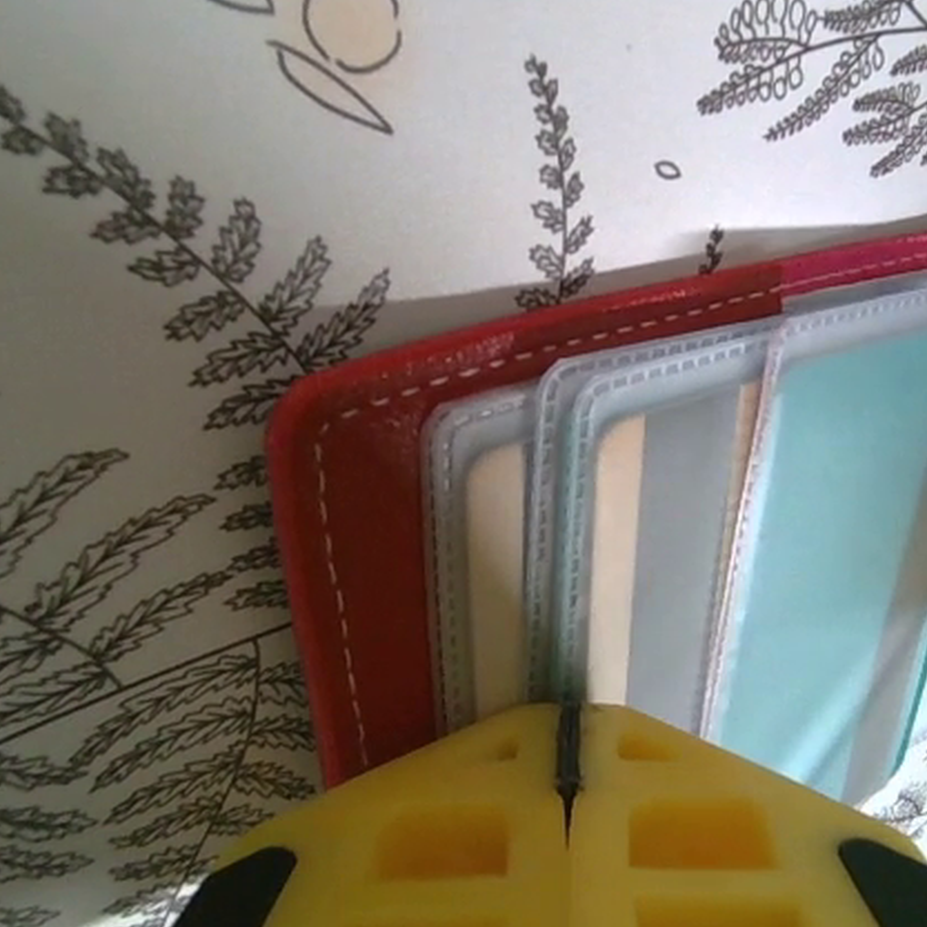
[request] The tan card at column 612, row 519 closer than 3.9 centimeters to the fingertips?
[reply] Yep.
